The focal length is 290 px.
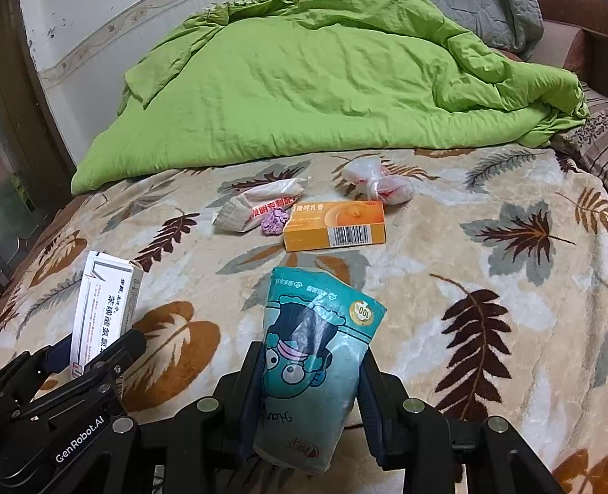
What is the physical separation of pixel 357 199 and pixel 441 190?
114 mm

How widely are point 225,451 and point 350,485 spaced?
0.117 meters

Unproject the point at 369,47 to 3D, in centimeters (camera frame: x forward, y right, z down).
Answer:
(50.9, 13.8, -43.9)

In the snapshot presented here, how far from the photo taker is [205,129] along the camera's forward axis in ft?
1.728

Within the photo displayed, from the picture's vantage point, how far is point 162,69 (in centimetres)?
54.1

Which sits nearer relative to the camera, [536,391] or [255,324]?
[536,391]

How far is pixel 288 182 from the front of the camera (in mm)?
336

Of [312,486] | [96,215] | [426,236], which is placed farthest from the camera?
[96,215]

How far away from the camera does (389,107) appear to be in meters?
0.496

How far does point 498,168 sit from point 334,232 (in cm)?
31.6

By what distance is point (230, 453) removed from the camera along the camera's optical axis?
5.8 centimetres

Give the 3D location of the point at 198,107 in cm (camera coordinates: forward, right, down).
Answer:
(53.0, -21.8, -29.7)

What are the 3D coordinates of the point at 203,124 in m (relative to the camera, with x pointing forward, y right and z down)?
(0.527, -0.203, -0.254)

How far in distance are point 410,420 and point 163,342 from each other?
23.4 cm

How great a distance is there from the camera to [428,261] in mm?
251

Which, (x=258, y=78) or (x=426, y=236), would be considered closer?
(x=426, y=236)

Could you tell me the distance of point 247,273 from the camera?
28.8cm

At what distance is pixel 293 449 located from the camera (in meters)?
0.087

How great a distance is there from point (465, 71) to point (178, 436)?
0.698m

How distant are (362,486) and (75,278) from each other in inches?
18.51

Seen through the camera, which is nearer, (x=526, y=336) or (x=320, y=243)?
(x=526, y=336)

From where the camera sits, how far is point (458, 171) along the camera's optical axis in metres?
0.384

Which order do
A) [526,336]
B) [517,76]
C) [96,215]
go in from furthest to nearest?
[96,215] > [517,76] > [526,336]
